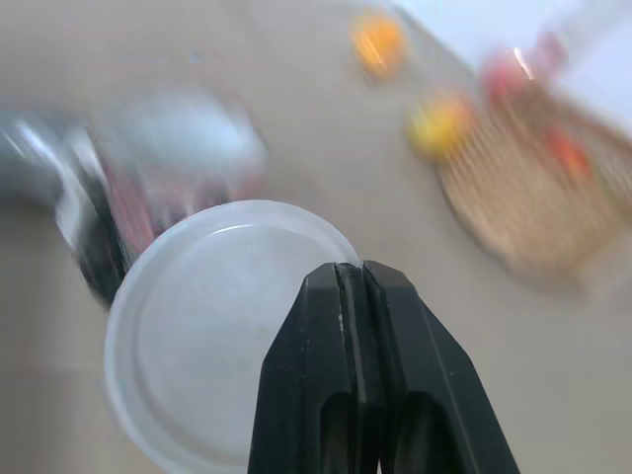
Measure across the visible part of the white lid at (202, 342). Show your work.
Real span ≈ 7.2 cm
Edges: (144, 451), (279, 203)
Span in the image = sqrt((279 - 144)^2 + (451 - 203)^2) = 282 px
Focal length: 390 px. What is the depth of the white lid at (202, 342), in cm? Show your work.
Depth = focal length * real span / span in the image = 390 * 7.2 / 282 = 10.0 cm
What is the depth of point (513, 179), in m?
0.350
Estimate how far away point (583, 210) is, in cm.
32.5
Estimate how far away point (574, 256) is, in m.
0.354
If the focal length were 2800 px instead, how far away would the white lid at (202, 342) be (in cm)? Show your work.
Depth = focal length * real span / span in the image = 2800 * 7.2 / 282 = 71.5 cm
